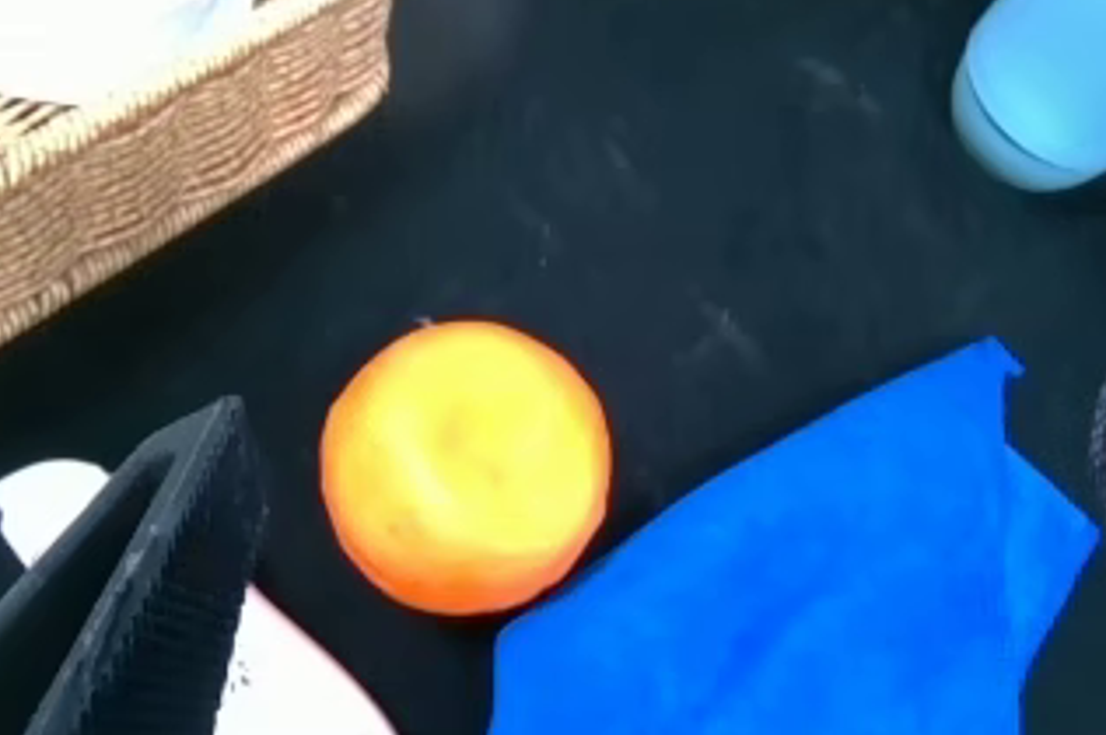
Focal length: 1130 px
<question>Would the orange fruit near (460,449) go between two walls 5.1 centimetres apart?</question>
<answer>No</answer>
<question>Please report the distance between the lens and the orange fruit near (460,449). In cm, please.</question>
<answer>27.0</answer>
